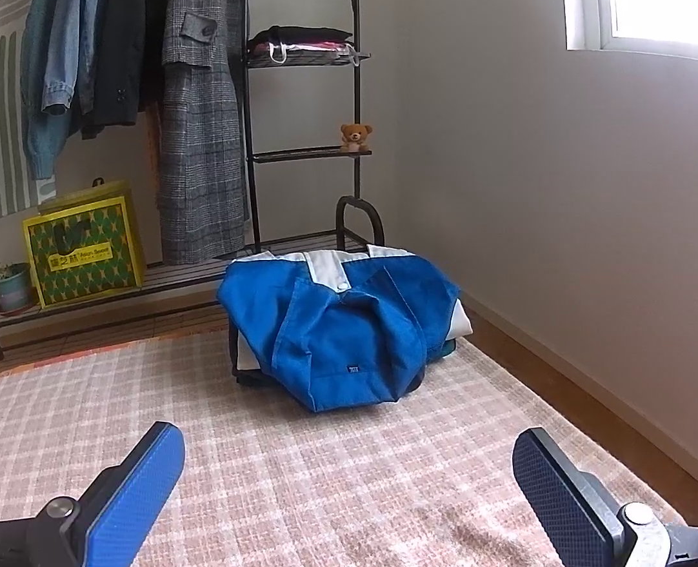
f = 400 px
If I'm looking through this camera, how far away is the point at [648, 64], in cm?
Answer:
62.1 centimetres
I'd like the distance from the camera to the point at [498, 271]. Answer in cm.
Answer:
125.2 centimetres
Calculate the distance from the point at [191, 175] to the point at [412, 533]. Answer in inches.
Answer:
34.8 inches
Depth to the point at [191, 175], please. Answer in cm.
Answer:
89.6 centimetres
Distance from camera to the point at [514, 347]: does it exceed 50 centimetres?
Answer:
yes
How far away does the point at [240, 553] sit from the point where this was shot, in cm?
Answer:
28.3 centimetres
